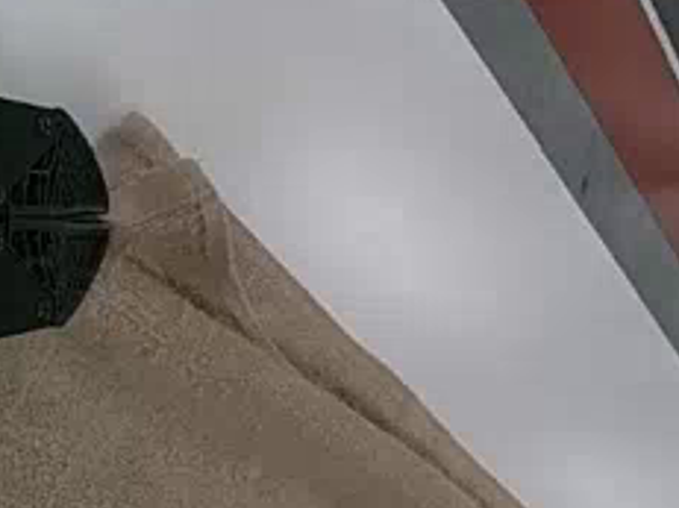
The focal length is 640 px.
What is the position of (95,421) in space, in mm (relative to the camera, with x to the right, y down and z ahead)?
(-96, 66, 251)

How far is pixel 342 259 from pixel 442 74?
0.507 ft

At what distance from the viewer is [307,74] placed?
33.8cm

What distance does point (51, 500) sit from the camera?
239 millimetres

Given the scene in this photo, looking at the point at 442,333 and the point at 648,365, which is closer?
the point at 442,333

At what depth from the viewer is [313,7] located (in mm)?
343

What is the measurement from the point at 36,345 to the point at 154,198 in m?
0.072

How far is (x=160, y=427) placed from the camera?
0.268 m

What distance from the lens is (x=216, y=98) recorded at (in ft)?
0.979

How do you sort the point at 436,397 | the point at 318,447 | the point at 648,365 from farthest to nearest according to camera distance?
the point at 648,365 > the point at 436,397 > the point at 318,447

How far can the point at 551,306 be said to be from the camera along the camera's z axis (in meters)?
0.487

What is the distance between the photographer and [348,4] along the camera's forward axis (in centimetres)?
36.2

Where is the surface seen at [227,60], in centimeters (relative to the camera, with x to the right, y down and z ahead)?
(-5.5, -9.5, 30.4)

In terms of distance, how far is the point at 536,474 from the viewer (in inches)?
18.04

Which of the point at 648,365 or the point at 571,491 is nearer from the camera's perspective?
the point at 571,491

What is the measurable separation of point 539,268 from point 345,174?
202 millimetres

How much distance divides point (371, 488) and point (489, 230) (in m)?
0.194

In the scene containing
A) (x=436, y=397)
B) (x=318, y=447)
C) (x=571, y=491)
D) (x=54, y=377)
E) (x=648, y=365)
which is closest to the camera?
(x=54, y=377)

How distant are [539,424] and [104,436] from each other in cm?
32.0

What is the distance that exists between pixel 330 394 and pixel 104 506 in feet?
0.385

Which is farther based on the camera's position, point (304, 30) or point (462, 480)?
point (462, 480)

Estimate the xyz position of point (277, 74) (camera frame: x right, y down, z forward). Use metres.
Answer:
(-0.032, -0.093, 0.324)

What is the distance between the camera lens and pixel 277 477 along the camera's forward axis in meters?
0.304
